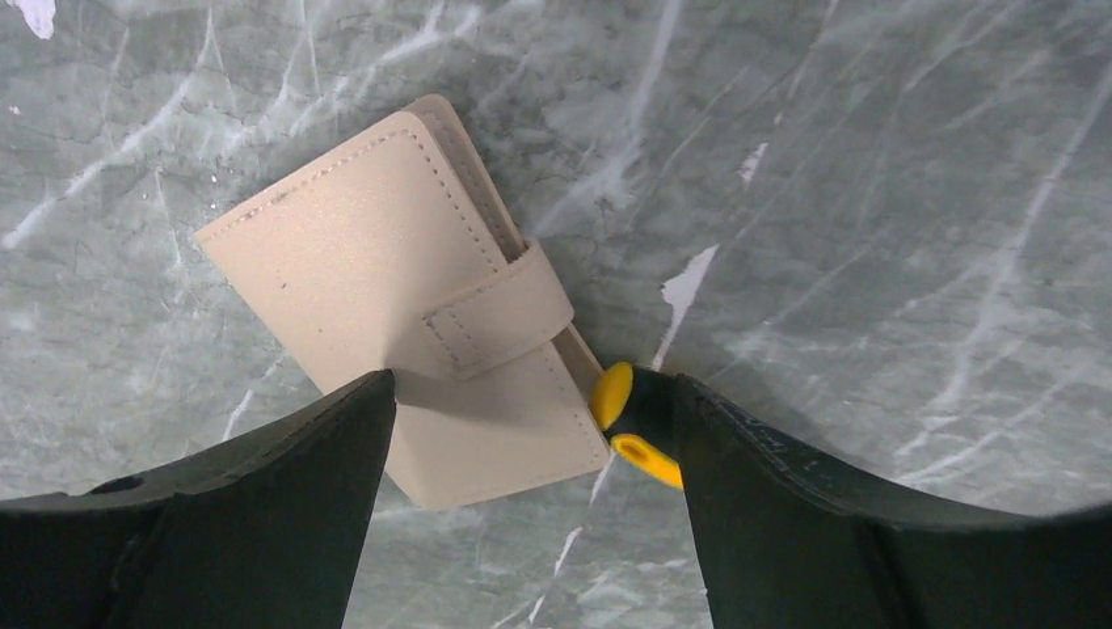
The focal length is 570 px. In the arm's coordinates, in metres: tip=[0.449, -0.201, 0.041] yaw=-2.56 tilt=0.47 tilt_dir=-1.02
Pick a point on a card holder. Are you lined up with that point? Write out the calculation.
Card holder: pixel (377, 258)
Where the gripper would land: (531, 384)
Gap right in the image: about -0.037 m
Gap up in the image: about 0.034 m
Image right, in the arm's axes = (cos(yaw), sin(yaw)) = (cos(-2.56), sin(-2.56)) = (-0.836, -0.549)
Image up, in the arm's axes = (-sin(yaw), cos(yaw)) = (0.549, -0.836)
Move = gap right * image right + gap up * image up = -0.037 * (-0.836, -0.549) + 0.034 * (0.549, -0.836) = (0.050, -0.008) m
Target = tip + move = (0.449, -0.201) + (0.050, -0.008) = (0.499, -0.209) m
Length of the move = sqrt(0.050^2 + (-0.008)^2) = 0.051 m
Lined up (within 0.02 m)? 0.051 >= 0.02, so no
